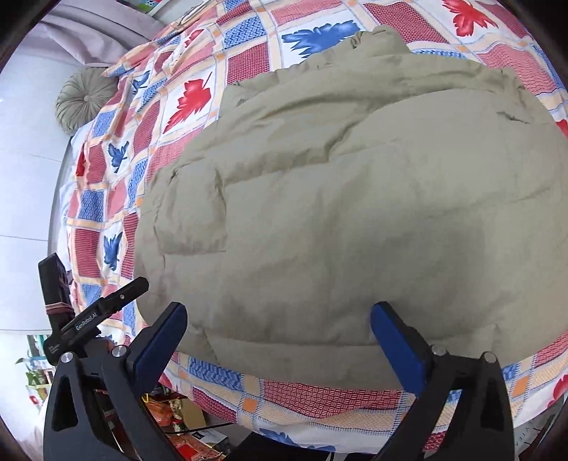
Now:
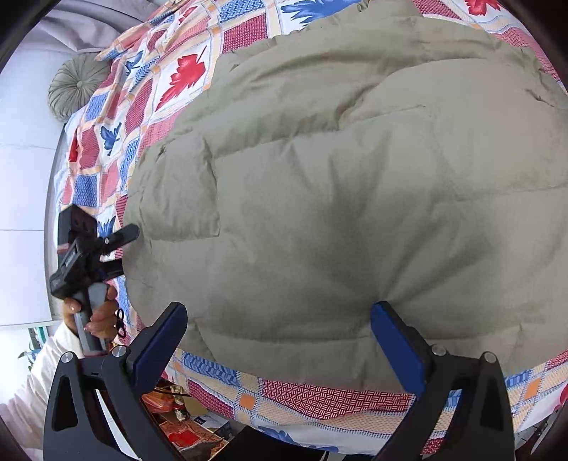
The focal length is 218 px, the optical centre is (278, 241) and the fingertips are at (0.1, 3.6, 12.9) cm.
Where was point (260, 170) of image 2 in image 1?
[263, 197]
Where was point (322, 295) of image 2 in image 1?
[315, 299]
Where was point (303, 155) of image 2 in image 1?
[298, 184]
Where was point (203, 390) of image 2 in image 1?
[207, 396]
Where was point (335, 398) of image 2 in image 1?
[330, 398]
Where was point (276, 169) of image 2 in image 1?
[276, 196]
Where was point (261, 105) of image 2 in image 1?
[264, 141]
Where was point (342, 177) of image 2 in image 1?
[331, 202]
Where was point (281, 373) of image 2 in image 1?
[281, 372]
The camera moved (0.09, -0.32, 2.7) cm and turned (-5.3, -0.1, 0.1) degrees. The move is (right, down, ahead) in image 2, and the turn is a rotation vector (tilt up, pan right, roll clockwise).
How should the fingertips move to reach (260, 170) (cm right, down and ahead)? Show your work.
Same point in image 1: (263, 197)
Lens distortion: small
Corrected for the turn = (263, 197) rotated by (5.3, 0.1, -0.1) degrees = (263, 176)
Shift in y = 176 - 170 = 6 px, too small to triangulate
Depth ~ 12.5 cm
Right of the camera = (x - centre x) * depth / focal length = (260 - 278) * 12.5 / 218 = -1.0 cm
Down from the camera = (y - centre y) * depth / focal length = (170 - 241) * 12.5 / 218 = -4.1 cm
Offset = (right, down, depth) - fingertips = (-1.0, -4.1, 12.5) - (0.1, 3.6, 12.9) = (-1.1, -7.7, -0.4) cm
Between the fingers? no
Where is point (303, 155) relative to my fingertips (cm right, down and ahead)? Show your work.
Same point in image 1: (298, 184)
Lens distortion: small
Corrected for the turn = (298, 184) rotated by (5.3, 0.1, -0.1) degrees = (299, 162)
Shift in y = 162 - 155 = 7 px, too small to triangulate
Depth ~ 11.1 cm
Right of the camera ~ 1.4 cm
Down from the camera ~ -4.7 cm
Offset = (right, down, depth) - fingertips = (1.4, -4.7, 11.1) - (0.1, 3.6, 12.9) = (1.3, -8.3, -1.8) cm
Between the fingers? no
